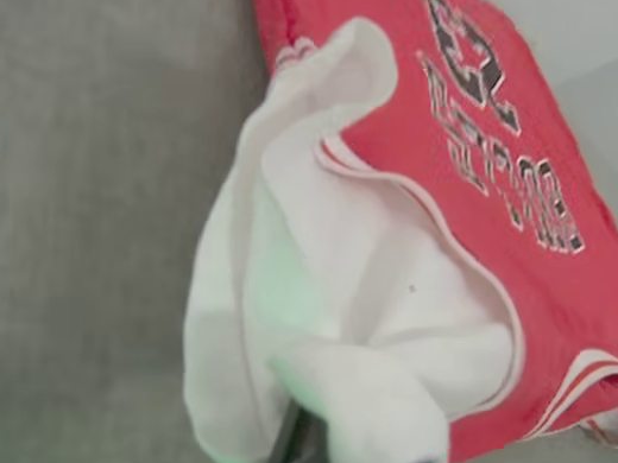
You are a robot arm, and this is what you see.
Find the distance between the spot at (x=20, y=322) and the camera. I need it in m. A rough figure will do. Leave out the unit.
0.13

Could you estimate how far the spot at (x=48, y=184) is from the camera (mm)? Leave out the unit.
145

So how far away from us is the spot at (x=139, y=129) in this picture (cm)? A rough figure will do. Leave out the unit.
17

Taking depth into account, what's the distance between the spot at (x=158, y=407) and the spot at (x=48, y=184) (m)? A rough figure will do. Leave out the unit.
0.06

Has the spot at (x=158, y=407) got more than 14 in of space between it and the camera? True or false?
false

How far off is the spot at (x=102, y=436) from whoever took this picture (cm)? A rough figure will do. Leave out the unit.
13

